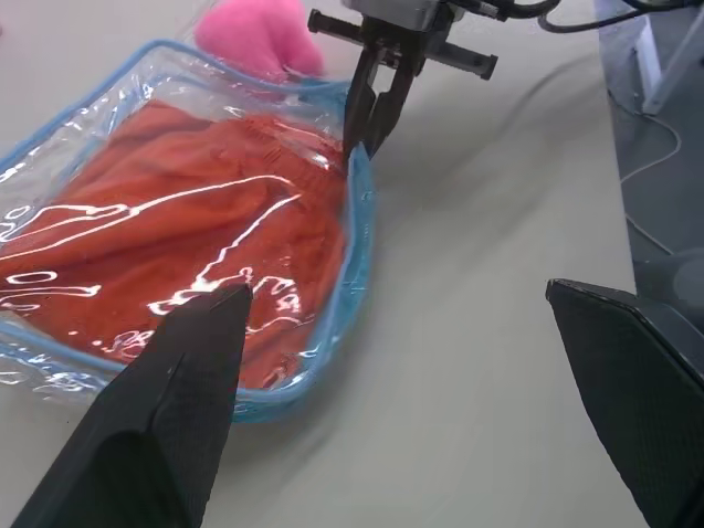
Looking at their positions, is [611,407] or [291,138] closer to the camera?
[611,407]

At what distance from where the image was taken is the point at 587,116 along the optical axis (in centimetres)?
34.9

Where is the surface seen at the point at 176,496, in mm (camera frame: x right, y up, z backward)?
(-25, -33, -61)

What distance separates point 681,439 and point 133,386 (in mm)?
78

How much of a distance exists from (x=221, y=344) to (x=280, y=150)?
202mm

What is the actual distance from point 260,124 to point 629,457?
26.0cm

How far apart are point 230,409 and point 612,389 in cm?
7.0

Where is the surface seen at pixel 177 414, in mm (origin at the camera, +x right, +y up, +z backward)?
(-25, -22, -62)

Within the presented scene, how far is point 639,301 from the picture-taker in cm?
7.6

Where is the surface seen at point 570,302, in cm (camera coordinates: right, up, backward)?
(4.4, -0.8, -8.7)

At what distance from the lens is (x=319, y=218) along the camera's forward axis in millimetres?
243

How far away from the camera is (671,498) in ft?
0.203

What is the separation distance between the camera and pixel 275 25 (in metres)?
0.341

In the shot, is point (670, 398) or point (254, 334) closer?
point (670, 398)

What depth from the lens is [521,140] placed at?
33.2 centimetres

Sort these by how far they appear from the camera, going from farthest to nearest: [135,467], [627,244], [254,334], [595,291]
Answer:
[627,244]
[254,334]
[595,291]
[135,467]

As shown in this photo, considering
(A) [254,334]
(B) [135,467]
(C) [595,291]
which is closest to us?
(B) [135,467]

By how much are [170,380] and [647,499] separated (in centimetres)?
7.4

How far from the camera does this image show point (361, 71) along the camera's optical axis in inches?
10.01

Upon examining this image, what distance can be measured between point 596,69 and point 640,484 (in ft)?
1.377

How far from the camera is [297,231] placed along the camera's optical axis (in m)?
0.234

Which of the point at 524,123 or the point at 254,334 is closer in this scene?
the point at 254,334

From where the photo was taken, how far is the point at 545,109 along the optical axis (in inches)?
13.96
